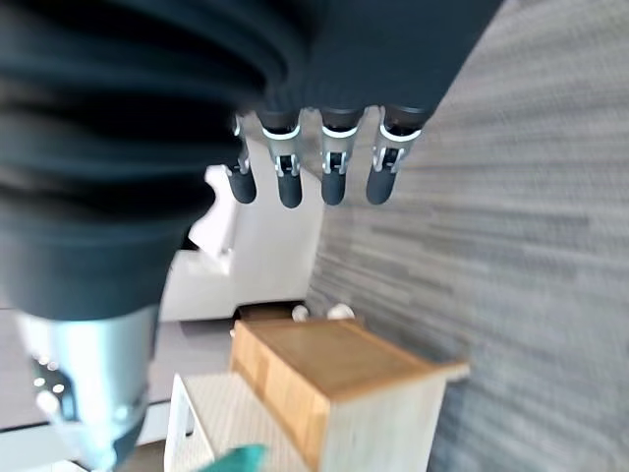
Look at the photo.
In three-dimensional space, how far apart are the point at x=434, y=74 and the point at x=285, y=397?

roughly 578 mm

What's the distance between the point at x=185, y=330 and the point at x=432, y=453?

roughly 776 mm

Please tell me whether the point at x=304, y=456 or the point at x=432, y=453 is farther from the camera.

the point at x=432, y=453

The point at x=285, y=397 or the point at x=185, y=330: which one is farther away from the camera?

the point at x=185, y=330

